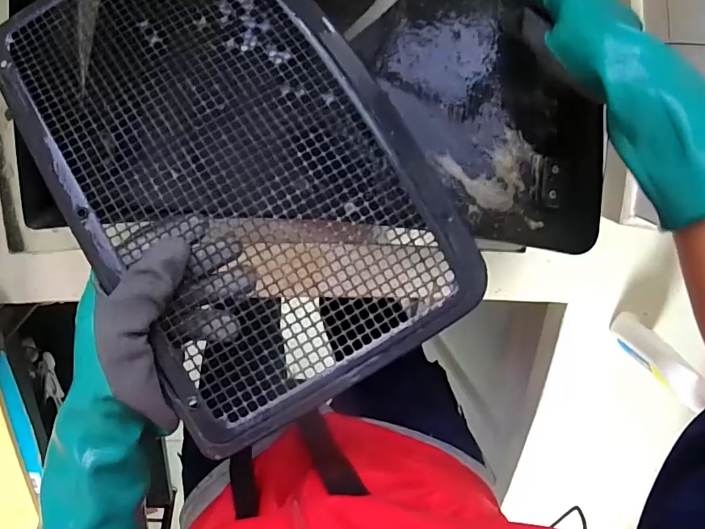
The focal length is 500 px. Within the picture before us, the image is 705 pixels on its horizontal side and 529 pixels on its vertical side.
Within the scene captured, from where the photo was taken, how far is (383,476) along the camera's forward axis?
434mm

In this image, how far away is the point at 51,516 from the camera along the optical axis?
0.291 m

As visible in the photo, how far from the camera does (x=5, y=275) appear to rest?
17.95 inches

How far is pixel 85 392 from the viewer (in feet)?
0.999

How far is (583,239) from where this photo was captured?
46.5cm

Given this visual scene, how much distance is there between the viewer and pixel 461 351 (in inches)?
39.69

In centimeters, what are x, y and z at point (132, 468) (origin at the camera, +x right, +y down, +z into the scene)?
(-16.3, 15.2, 32.5)

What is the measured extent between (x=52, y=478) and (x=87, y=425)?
0.059 m

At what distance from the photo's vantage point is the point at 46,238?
1.700 ft

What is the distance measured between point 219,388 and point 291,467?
161mm

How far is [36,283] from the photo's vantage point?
467 millimetres

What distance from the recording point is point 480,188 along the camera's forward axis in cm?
48.2

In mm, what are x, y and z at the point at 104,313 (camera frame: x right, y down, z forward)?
(-169, 30, 310)

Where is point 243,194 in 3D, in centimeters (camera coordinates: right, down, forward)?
(-8.0, -5.4, 36.7)
